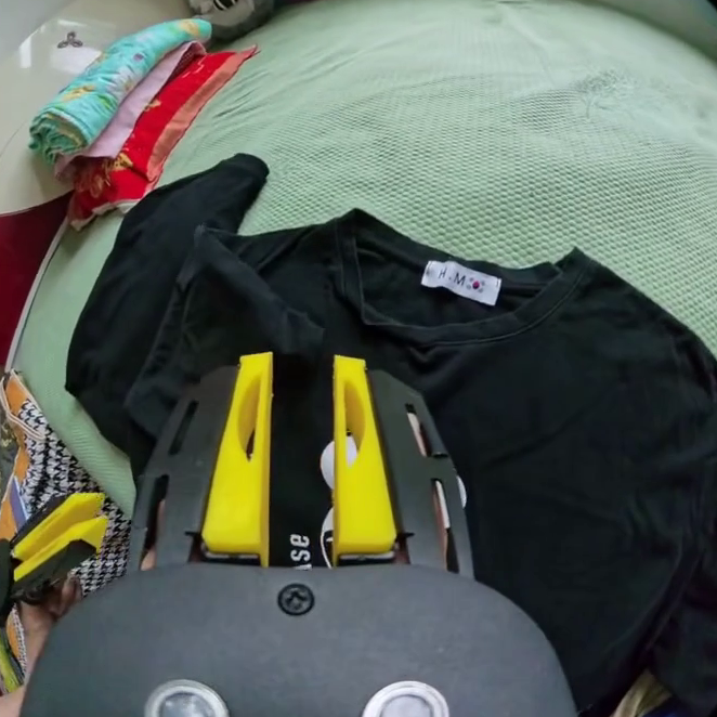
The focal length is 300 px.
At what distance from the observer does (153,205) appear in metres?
0.37

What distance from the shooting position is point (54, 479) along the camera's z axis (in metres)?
0.44

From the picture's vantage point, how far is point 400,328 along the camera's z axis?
0.24 m

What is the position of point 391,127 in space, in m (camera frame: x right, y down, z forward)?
(0.052, -0.288, 0.319)

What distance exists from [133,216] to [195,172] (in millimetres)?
159

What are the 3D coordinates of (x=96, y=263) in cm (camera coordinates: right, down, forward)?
(-57.4, -22.3, 49.2)

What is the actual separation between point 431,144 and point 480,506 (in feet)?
1.17

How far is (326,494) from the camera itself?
23.3cm

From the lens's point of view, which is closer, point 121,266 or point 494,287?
point 494,287

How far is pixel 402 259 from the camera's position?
0.27 meters

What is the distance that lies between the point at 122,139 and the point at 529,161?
0.82 m

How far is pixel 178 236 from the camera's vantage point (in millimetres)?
328

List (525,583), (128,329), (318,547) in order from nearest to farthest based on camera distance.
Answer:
1. (525,583)
2. (318,547)
3. (128,329)

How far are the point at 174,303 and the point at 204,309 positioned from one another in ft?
0.14

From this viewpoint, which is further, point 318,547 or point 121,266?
point 121,266

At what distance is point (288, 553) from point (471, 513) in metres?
0.16

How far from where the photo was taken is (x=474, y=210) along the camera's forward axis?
0.848ft

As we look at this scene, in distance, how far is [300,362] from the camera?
10.08 inches

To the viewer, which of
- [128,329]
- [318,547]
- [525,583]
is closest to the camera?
[525,583]

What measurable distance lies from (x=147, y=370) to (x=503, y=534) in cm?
38.4

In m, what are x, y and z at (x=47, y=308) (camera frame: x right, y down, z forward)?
(-0.843, -0.152, 0.535)

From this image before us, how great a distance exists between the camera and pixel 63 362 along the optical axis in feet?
1.42

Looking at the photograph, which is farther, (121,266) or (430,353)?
(121,266)
